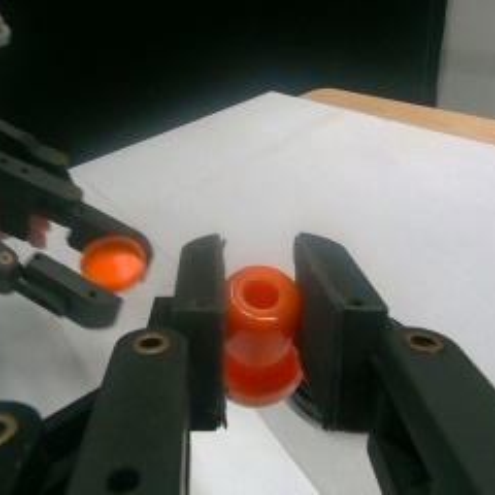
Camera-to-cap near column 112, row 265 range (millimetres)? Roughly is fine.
187 mm
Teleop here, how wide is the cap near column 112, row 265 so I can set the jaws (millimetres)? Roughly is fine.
27 mm
